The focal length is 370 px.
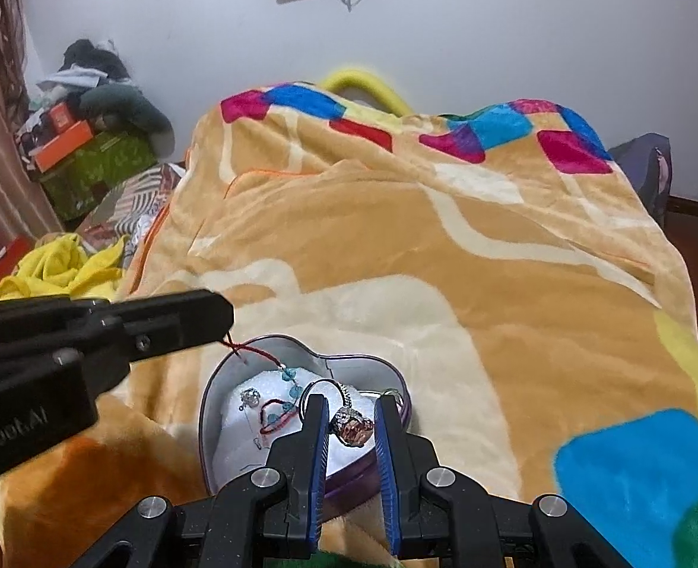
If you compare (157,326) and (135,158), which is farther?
(135,158)

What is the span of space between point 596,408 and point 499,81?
131.3cm

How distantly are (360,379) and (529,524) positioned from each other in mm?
117

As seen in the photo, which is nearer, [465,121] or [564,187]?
[564,187]

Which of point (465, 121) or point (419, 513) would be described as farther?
point (465, 121)

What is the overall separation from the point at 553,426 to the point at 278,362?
0.145 meters

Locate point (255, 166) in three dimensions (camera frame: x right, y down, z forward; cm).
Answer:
(-13.9, -17.9, 52.0)

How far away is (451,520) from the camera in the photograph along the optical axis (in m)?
0.060

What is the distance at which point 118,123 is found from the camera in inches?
51.15

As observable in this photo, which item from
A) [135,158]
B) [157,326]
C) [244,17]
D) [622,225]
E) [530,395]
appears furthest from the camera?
[135,158]

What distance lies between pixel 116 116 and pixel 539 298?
1.741 metres

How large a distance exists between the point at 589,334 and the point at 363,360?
13.5 cm

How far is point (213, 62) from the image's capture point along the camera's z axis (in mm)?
1257

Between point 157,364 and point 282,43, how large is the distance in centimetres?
137.4

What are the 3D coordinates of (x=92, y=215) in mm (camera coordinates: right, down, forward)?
(-848, -250, 992)

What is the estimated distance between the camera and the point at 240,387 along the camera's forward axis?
7.06 inches

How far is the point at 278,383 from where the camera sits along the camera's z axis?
18.1 centimetres

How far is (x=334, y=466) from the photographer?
0.129 m

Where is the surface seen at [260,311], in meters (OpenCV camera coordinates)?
(-0.061, 0.018, 0.248)

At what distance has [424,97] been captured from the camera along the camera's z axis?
4.020ft

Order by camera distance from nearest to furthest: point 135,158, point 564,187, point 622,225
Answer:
point 622,225 < point 564,187 < point 135,158

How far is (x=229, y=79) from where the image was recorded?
1312 mm

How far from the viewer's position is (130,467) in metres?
0.157
